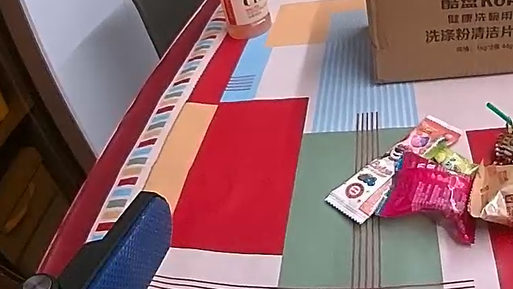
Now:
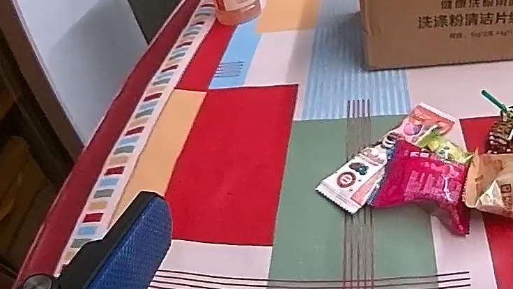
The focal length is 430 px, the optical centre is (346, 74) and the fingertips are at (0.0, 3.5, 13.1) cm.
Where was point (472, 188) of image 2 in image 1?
[477, 199]
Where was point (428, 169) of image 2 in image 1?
[435, 180]
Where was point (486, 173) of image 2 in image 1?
[491, 184]
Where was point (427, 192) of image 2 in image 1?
[433, 202]
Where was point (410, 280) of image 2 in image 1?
out of view
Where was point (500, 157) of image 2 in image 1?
[505, 168]
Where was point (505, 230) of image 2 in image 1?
[510, 239]
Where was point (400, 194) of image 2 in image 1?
[407, 204]
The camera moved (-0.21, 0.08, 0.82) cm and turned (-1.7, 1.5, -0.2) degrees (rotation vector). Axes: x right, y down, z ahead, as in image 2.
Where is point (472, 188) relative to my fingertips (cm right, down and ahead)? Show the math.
In image 1: (477, 199)
Lens distortion: too large to triangulate
Depth ≈ 27.0 cm
Right of the camera ≈ 8.4 cm
Down from the camera ≈ 7.6 cm
From the fingertips = (right, down, depth) - fingertips = (8.4, 7.6, 27.0) - (0.0, 3.5, 13.1) = (8.4, 4.1, 13.9) cm
Would closing now pinch that exact spot? no
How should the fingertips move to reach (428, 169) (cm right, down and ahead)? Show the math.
In image 1: (435, 180)
Lens distortion: small
Without the rotation = (435, 180) rotated by (1.7, -1.5, 0.2) degrees = (422, 166)
Parallax in x = 422 - 428 = -6 px, too small to triangulate
Depth ≈ 28.4 cm
Right of the camera ≈ 5.6 cm
Down from the camera ≈ 6.5 cm
From the fingertips = (right, down, depth) - fingertips = (5.6, 6.5, 28.4) - (0.0, 3.5, 13.1) = (5.6, 3.0, 15.3) cm
Would closing now pinch that exact spot? no
